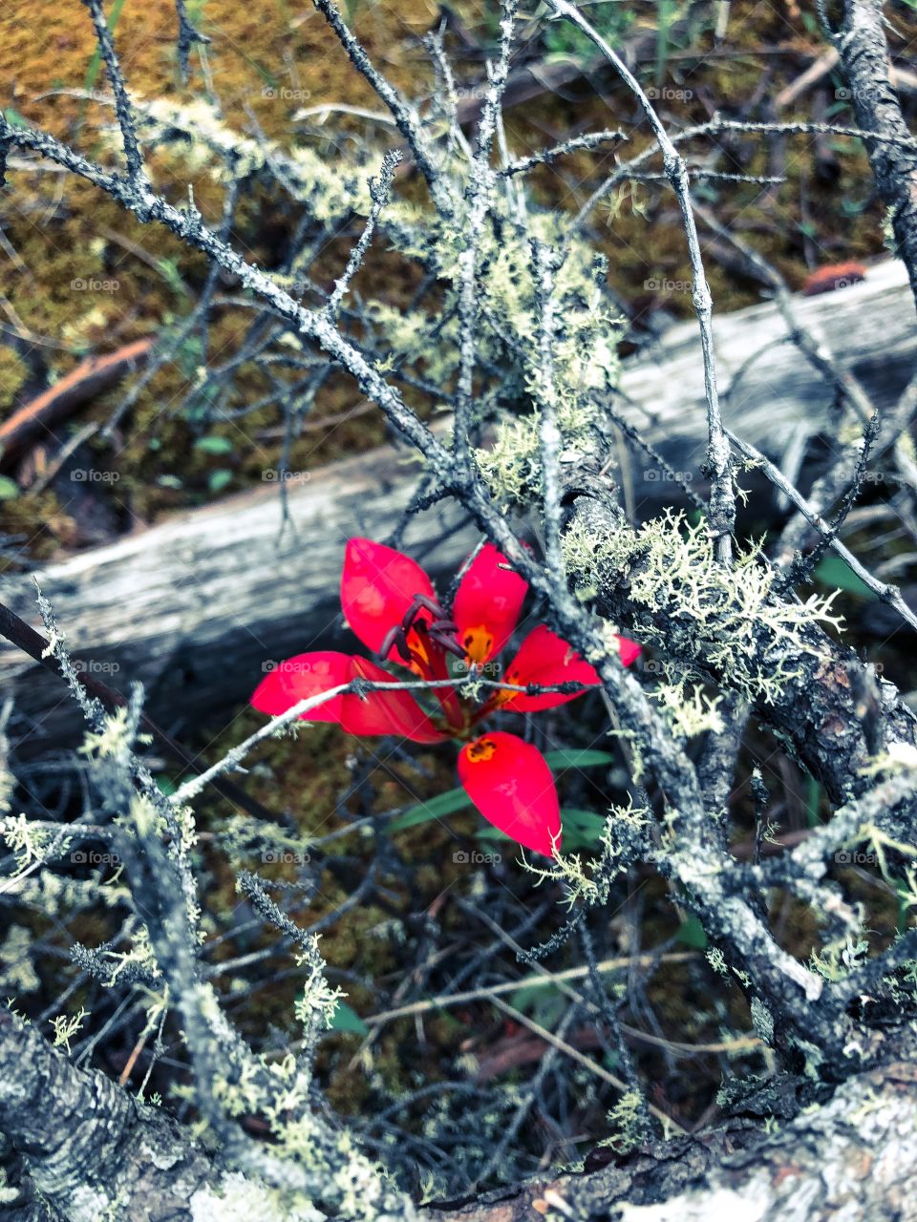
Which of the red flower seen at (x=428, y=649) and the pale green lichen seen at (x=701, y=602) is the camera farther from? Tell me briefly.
The more distant is the red flower.

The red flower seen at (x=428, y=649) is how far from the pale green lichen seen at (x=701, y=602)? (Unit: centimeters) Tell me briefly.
8.0cm or so.

